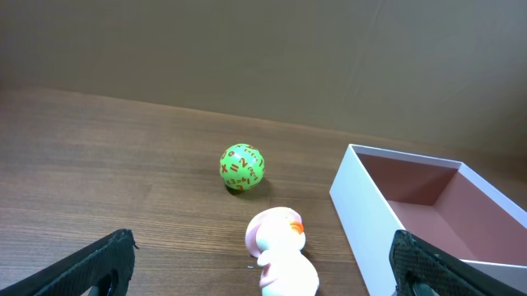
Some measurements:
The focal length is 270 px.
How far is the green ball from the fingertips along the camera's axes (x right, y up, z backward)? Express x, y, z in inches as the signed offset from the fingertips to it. (-1.1, 0.6, -10.1)
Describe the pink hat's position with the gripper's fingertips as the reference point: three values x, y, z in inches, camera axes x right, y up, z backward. (0.8, -1.4, -7.9)
